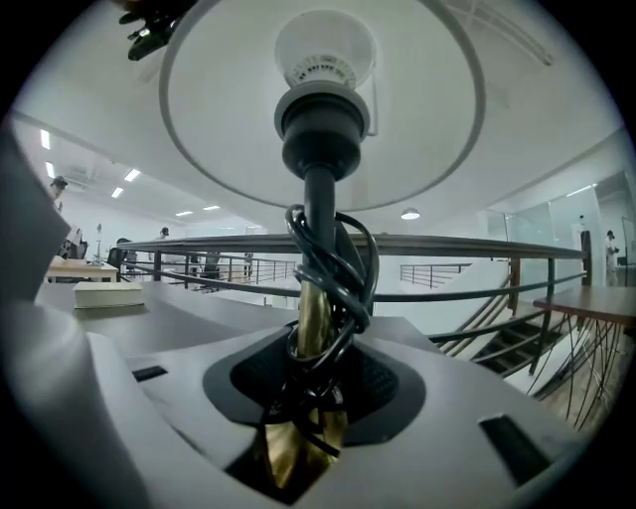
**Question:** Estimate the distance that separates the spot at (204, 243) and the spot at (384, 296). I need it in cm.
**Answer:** 87.5 cm

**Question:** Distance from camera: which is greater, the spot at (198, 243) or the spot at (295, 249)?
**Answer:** The spot at (198, 243)

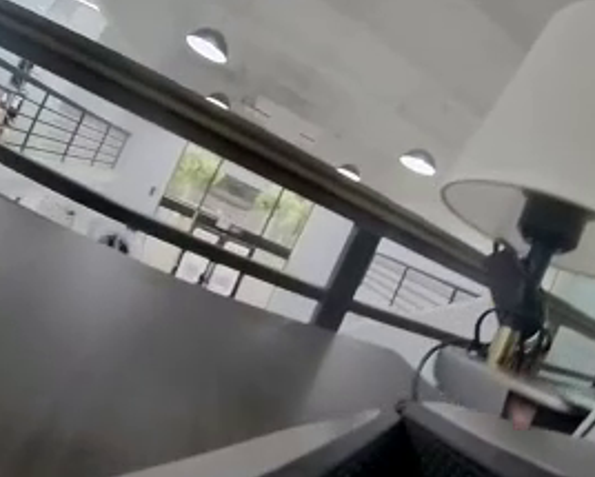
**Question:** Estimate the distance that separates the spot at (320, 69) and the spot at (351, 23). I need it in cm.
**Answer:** 119.8 cm

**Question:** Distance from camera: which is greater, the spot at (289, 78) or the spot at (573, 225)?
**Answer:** The spot at (289, 78)

